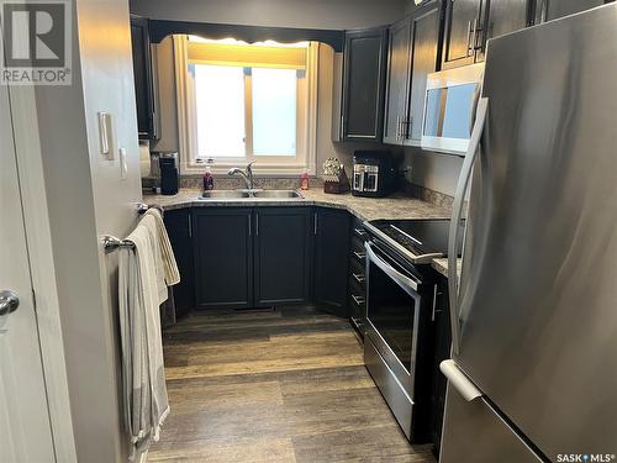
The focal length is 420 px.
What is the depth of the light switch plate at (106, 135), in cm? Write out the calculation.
Opposite edges: (104, 111), (108, 159)
Physical size ≈ 15.8 cm
Size in pixels = sqrt((108 - 104)^2 + (159 - 111)^2) = 48 px
Depth = focal length * physical size / size in pixels = 420 * 15.8 / 48 = 138.2 cm
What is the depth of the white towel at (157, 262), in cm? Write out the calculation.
Opposite edges: (145, 214), (166, 299)
Physical size ≈ 38.9 cm
Size in pixels = sqrt((166 - 145)^2 + (299 - 214)^2) = 88 px
Depth = focal length * physical size / size in pixels = 420 * 38.9 / 88 = 185.7 cm
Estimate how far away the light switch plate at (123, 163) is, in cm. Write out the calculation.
Opposite edges: (122, 147), (124, 178)
Physical size ≈ 12.0 cm
Size in pixels = sqrt((124 - 122)^2 + (178 - 147)^2) = 31 px
Depth = focal length * physical size / size in pixels = 420 * 12.0 / 31 = 162.6 cm
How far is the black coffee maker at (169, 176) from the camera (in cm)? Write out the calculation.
Opposite edges: (168, 153), (170, 195)
Physical size ≈ 33.5 cm
Size in pixels = sqrt((170 - 168)^2 + (195 - 153)^2) = 42 px
Depth = focal length * physical size / size in pixels = 420 * 33.5 / 42 = 335.0 cm
